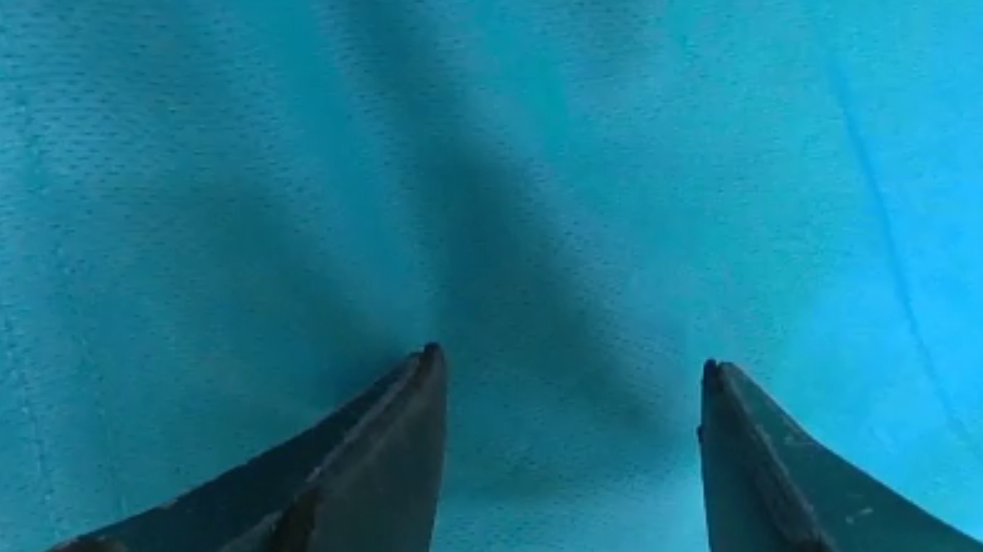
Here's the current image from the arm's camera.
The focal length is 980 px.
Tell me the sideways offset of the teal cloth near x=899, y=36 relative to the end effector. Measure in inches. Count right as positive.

2.2

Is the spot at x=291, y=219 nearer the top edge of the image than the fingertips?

yes

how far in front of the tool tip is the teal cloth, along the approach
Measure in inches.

2.4

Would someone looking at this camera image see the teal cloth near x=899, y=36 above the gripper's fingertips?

yes

